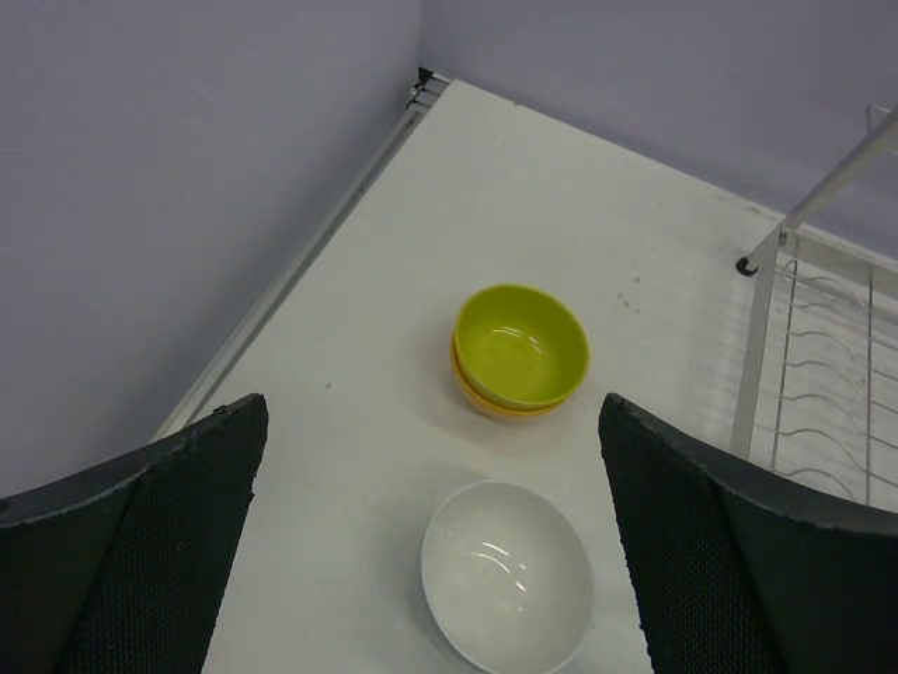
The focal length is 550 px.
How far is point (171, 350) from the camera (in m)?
0.454
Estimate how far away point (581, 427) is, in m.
0.494
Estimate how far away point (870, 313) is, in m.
0.561
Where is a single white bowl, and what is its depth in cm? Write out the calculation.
Location: (507, 576)
Edge pixels: (421, 577), (592, 577)
Span in pixels = 592 - 421 = 171 px
Real span ≈ 12.1 cm
Distance = focal length · real span / span in pixels = 550 · 12.1 / 171 = 38.9 cm
